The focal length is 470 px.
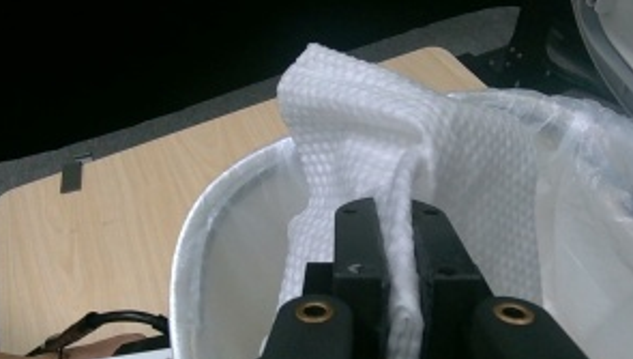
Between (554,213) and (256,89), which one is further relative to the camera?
(256,89)

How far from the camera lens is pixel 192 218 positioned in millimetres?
191

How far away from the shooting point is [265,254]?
0.228 metres

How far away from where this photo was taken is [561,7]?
4.793ft

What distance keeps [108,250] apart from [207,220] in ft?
1.078

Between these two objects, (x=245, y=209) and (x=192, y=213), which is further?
(x=245, y=209)

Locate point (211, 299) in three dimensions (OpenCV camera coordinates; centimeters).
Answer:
(-4.3, 4.9, 19.0)

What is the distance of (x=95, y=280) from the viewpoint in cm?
45.3

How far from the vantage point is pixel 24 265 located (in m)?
0.470

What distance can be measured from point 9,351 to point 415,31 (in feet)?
5.528

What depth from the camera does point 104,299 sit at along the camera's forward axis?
0.440 m

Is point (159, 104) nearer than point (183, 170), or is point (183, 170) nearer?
point (183, 170)

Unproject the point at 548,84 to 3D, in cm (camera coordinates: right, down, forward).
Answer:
(81.3, -33.1, 161.2)

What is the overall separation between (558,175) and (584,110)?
3.2 cm

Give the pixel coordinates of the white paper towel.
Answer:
(367, 127)

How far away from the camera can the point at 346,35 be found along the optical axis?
1.492 metres

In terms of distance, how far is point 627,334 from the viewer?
0.207 m

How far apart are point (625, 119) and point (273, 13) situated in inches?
48.00
